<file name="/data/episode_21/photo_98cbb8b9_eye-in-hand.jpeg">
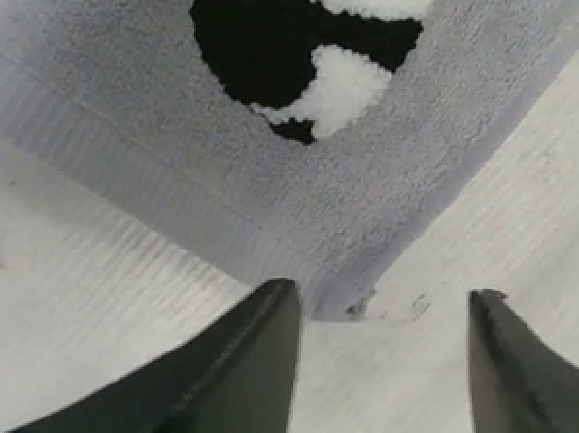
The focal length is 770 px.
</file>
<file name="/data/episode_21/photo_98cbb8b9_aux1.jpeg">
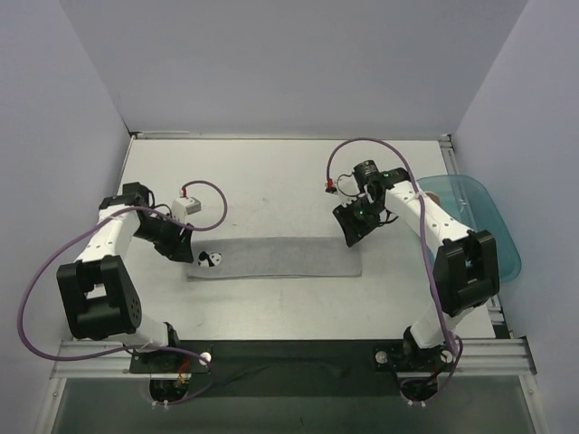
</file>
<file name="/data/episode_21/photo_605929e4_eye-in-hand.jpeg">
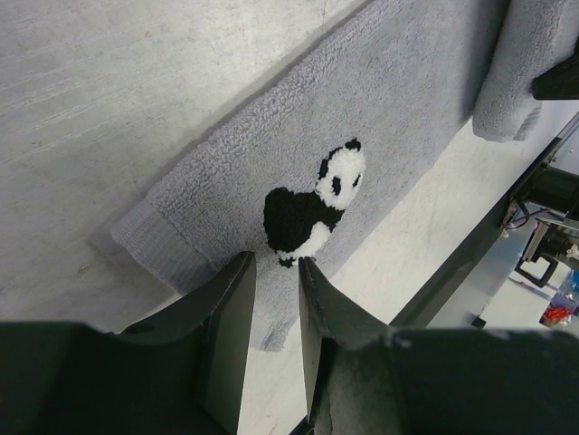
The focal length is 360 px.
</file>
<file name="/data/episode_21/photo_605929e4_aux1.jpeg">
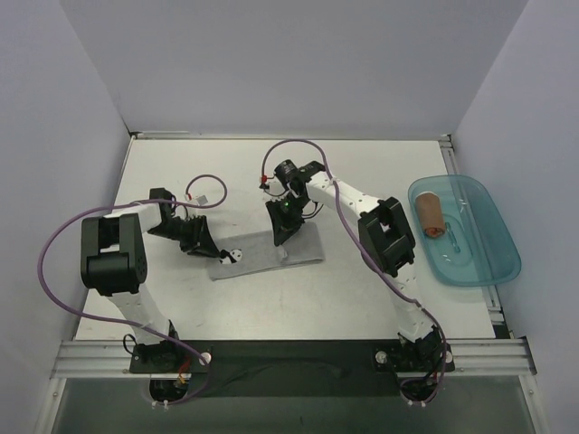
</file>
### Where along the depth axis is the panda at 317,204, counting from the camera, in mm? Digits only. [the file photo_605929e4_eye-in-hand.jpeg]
172

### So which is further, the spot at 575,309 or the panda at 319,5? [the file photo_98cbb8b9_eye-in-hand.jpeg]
spot at 575,309

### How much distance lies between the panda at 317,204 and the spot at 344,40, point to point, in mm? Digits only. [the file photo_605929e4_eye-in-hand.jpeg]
71

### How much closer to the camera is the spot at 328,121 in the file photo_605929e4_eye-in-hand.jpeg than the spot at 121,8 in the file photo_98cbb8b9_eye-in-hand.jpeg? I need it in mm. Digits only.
40

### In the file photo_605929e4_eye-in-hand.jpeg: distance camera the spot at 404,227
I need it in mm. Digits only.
285

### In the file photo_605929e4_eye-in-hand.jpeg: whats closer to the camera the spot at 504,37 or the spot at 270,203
spot at 270,203

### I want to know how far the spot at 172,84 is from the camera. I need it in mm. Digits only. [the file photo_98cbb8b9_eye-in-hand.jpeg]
203

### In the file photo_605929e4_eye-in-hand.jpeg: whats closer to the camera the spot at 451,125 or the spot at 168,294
spot at 168,294

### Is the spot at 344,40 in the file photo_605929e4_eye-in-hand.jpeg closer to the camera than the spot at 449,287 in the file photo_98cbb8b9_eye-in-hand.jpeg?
Yes

